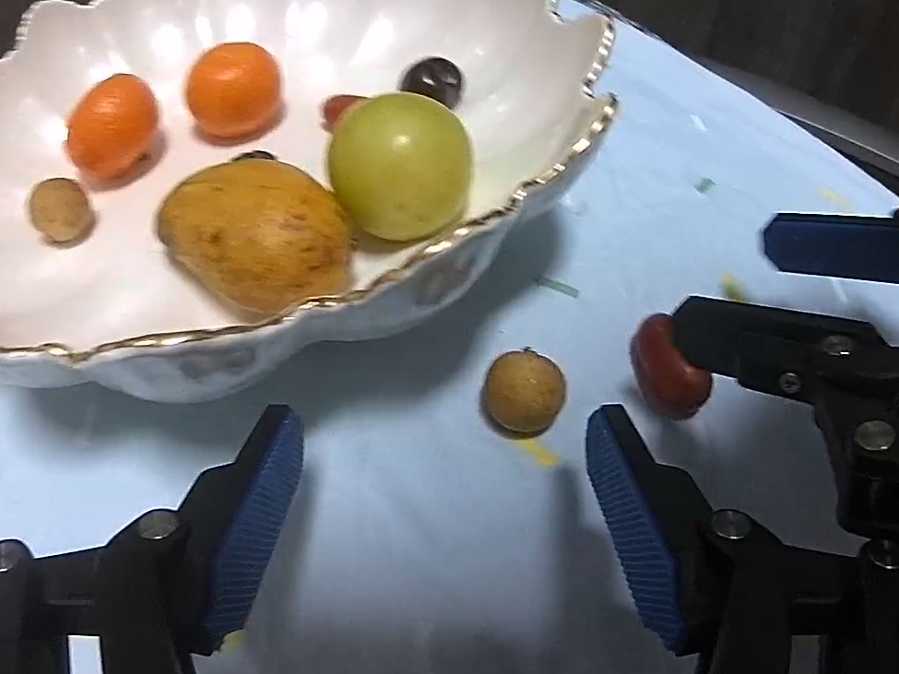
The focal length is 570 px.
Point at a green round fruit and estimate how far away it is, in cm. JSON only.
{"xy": [401, 162], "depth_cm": 16.5}
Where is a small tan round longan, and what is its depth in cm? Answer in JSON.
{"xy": [59, 210], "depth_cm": 17.8}
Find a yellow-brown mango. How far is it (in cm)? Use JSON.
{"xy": [259, 232], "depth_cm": 14.7}
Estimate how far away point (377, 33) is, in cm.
27.5
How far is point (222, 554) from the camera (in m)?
0.071
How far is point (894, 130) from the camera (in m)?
0.363
